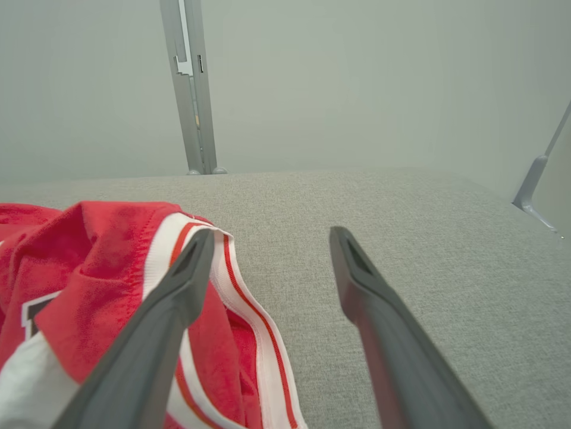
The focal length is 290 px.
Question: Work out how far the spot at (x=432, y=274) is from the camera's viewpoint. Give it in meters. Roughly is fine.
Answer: About 0.27 meters.

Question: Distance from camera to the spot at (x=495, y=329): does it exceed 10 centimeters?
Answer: Yep.

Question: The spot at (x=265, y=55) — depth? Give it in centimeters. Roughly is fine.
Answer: About 63 centimeters.

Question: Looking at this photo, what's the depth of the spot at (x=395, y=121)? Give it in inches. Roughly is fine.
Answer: About 30 inches.

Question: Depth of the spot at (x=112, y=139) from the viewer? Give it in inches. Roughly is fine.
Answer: About 26 inches.

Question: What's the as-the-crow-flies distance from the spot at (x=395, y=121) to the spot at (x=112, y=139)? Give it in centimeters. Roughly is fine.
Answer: About 71 centimeters.

